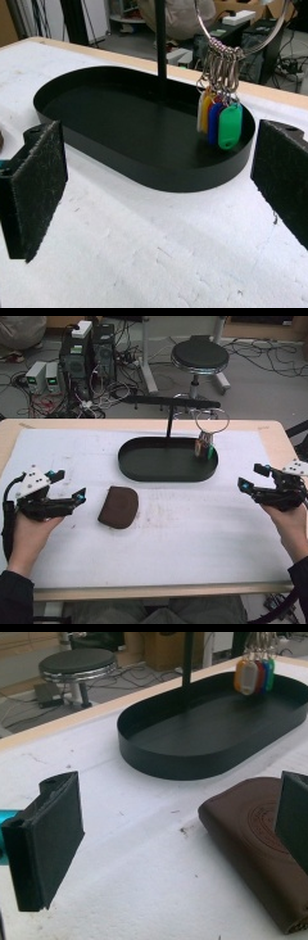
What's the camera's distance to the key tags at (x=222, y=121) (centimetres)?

about 27.8 centimeters

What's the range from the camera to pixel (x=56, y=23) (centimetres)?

about 205.3 centimeters

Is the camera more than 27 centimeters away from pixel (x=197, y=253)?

no

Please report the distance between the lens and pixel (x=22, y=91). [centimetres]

about 45.1 centimeters

